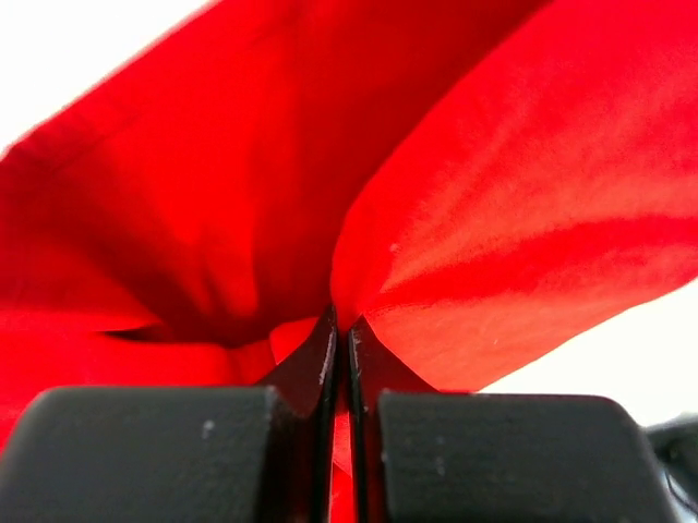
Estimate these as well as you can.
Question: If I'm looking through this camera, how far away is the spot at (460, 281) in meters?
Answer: 0.199 m.

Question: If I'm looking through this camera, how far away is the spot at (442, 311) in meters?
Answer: 0.205 m.

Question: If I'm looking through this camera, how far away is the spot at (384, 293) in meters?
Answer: 0.183 m.

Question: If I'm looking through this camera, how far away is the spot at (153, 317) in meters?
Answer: 0.183 m.

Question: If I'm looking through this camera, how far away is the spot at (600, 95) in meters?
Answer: 0.163 m.

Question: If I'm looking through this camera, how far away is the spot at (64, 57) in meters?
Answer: 0.137 m.

